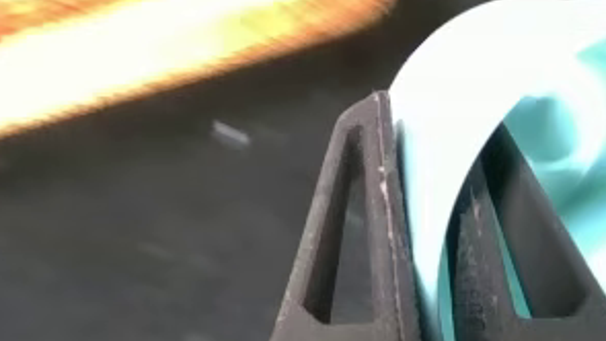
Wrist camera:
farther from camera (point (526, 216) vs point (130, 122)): Point (130, 122).
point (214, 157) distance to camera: 10.3 inches.
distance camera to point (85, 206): 10.0 inches.
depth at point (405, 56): 10.8 inches.
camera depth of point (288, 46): 10.5 inches.
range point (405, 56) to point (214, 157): 3.5 inches.
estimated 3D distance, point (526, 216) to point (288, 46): 7.0 inches.
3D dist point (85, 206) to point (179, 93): 2.2 inches.
